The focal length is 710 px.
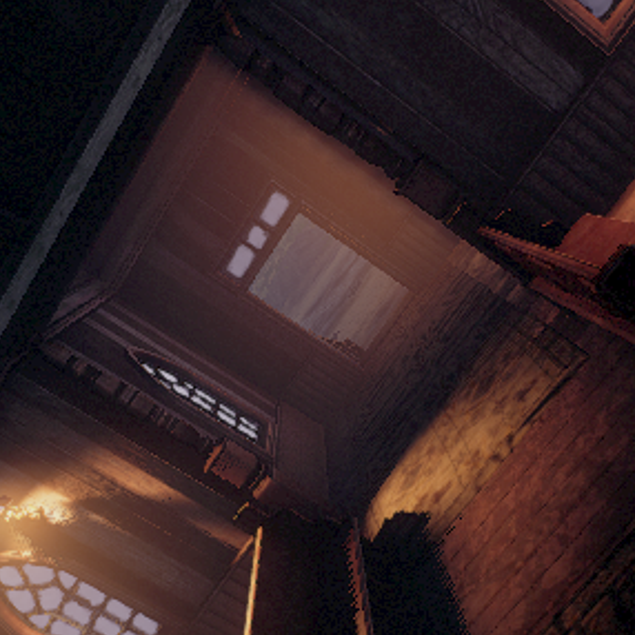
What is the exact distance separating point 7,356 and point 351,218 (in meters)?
5.43

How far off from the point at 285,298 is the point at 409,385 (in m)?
28.2

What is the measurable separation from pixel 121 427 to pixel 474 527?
3.74 metres

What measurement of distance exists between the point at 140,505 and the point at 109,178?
3.21 m

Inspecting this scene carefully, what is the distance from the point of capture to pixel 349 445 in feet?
30.5

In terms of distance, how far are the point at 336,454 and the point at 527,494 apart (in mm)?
4979

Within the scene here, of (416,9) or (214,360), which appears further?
(214,360)

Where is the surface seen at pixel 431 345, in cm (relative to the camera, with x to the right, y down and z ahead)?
(139, 37, 866)

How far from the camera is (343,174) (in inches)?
412

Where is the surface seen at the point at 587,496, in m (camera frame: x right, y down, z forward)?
(1.64, 1.10, 4.23)

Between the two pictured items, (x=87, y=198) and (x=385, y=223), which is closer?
(x=87, y=198)

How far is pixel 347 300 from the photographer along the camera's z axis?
22532mm

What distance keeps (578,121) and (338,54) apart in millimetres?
2159

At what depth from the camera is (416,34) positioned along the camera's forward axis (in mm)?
6309

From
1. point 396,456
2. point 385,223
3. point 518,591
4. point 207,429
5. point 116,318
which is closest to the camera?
point 518,591

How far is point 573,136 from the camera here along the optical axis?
6456 mm

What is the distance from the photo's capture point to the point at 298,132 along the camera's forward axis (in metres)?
10.3

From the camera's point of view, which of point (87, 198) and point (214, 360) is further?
point (214, 360)

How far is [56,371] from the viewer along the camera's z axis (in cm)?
735

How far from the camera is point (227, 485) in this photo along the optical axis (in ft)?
24.3

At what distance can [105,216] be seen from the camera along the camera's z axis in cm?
705

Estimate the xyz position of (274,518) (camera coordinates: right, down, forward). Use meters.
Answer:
(-0.38, 1.79, 6.10)

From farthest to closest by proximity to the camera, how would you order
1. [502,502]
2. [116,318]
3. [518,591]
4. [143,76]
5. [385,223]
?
[385,223]
[116,318]
[143,76]
[502,502]
[518,591]
